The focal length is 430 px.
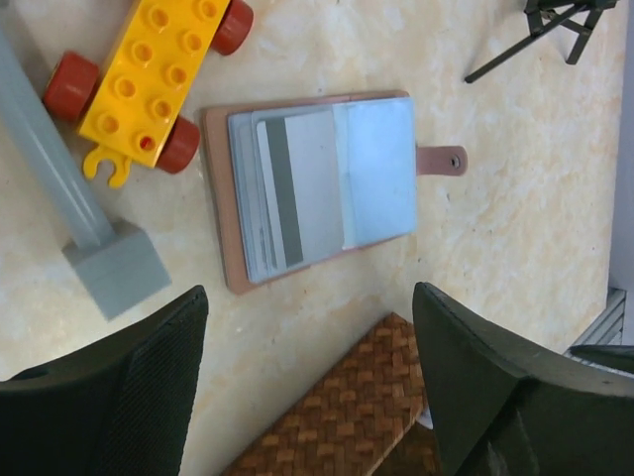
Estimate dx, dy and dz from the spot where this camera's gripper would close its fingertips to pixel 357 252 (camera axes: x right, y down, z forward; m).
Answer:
(0.030, -0.009, 0.159)

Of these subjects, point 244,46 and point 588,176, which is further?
point 588,176

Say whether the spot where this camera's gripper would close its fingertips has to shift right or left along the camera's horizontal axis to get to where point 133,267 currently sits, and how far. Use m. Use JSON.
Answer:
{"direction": "left", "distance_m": 0.078}

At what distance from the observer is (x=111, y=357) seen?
84 mm

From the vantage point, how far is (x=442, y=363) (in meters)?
0.115

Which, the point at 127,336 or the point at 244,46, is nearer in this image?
the point at 127,336

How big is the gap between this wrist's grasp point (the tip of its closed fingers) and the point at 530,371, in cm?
8.4

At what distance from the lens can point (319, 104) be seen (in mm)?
257

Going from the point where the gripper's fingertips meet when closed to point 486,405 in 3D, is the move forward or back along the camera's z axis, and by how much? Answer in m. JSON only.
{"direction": "back", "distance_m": 0.062}

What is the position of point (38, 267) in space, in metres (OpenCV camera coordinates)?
(-0.124, 0.013, 0.188)

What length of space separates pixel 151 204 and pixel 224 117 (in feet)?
0.193

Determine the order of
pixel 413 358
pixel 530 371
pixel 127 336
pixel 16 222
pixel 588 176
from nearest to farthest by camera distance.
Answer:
pixel 530 371 → pixel 127 336 → pixel 16 222 → pixel 413 358 → pixel 588 176

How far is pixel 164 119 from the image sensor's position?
7.06 inches

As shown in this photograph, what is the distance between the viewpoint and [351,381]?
0.287 m

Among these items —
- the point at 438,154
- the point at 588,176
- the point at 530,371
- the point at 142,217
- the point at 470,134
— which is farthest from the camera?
the point at 588,176

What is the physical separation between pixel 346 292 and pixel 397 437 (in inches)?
4.09

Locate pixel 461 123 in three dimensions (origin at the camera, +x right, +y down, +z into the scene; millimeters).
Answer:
(120, -96, 358)

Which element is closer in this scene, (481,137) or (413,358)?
(413,358)

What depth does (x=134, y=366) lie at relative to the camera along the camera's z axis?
8.5cm

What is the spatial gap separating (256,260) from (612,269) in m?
0.702

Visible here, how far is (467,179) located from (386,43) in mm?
146

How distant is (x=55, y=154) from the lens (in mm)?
165

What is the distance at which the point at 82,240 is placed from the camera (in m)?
0.178

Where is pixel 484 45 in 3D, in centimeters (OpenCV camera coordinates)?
(14.1, -16.2, 35.8)

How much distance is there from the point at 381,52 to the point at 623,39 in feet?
1.419

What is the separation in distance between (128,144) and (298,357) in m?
0.181

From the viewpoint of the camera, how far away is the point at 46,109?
0.164 meters
